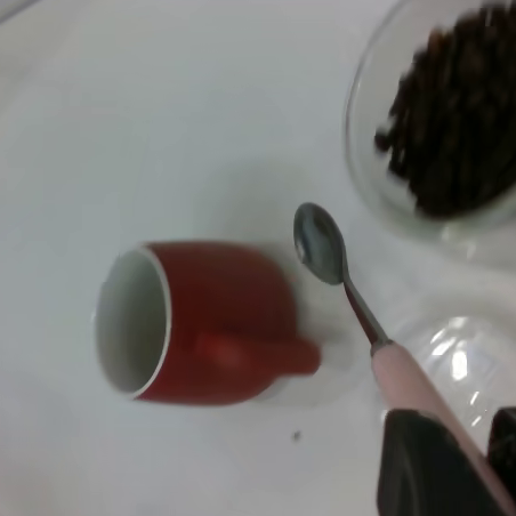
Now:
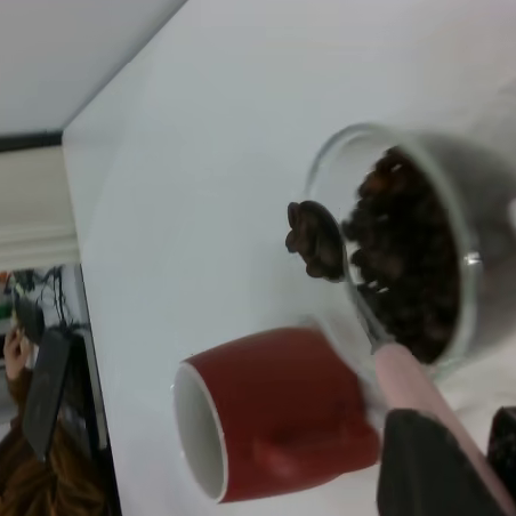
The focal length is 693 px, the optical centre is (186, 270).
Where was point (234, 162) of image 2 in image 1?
[195, 87]
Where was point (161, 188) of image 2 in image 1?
[85, 113]
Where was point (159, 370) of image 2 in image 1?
[21, 309]
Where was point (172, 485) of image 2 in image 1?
[1, 436]
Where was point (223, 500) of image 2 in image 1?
[141, 396]
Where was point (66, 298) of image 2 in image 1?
out of view
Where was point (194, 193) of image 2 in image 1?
[130, 118]
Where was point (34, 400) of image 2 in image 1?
out of view
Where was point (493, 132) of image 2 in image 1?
hidden
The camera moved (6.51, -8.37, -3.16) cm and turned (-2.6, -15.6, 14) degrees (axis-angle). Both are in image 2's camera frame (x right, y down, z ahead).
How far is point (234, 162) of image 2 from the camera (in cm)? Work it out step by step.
In image 1: (195, 87)
Lens distortion: small
With the camera's turn undone = (195, 87) rotated by (2.6, 15.6, -14) degrees = (337, 26)
Disparity in y = 26 - 162 = -136 px
Pixels from centre = 26 - 270 = -244 px
Depth = (focal length · move down - pixels from centre · move ahead) / disparity = (693 · (-8.37) - (-244) · (-3.16)) / (-136) = (-5800.41 - 771.04) / (-136) = -6571.45 / (-136) = 48.3 cm
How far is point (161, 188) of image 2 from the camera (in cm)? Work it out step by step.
In image 1: (85, 113)
Lens distortion: small
With the camera's turn undone = (85, 113) rotated by (2.6, 15.6, -14) degrees = (234, 88)
Disparity in y = 88 - 188 = -100 px
Pixels from centre = 88 - 270 = -182 px
Depth = (focal length · move down - pixels from centre · move ahead) / disparity = (693 · (-8.37) - (-182) · (-3.16)) / (-100) = (-5800.41 - 575.12) / (-100) = -6375.53 / (-100) = 63.8 cm
